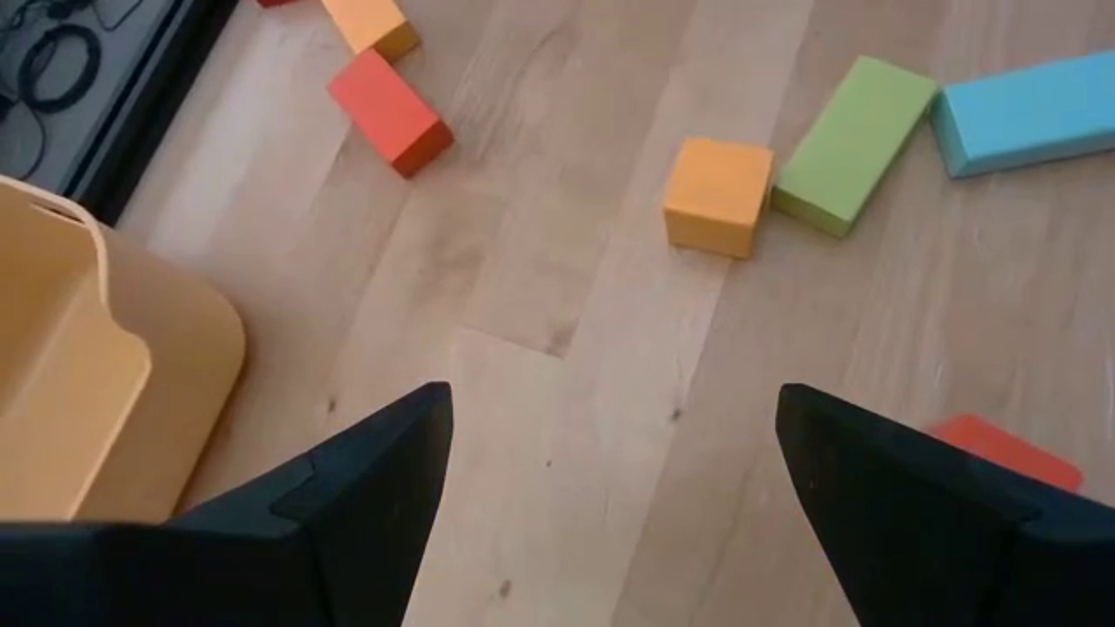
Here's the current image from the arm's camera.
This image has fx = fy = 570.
The orange cube @ 718,197 is approximately 3.1 cm in width.
The distance between the lens and the orange cube @ 718,197 is 18.4 cm.
Judging from the image, the green bar @ 856,143 is about 6.3 cm long.
The depth of the light blue bar @ 1028,114 is 18.1 cm.
Along the camera's viewing axis, the green bar @ 856,143 is 19.2 cm out.
